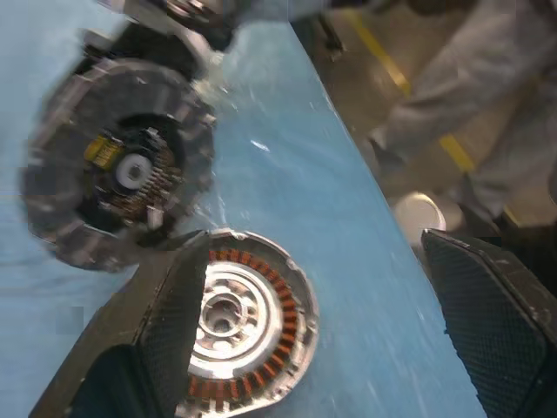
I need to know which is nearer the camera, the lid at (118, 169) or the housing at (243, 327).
Comparing how far the lid at (118, 169) and the housing at (243, 327) are from the camera, the nearer is the lid.
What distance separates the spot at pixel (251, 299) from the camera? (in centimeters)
The distance from the camera to the spot at pixel (251, 299) is 17.7cm.
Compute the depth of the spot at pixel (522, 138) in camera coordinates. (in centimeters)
The spot at pixel (522, 138) lies at roughly 91.4cm from the camera.
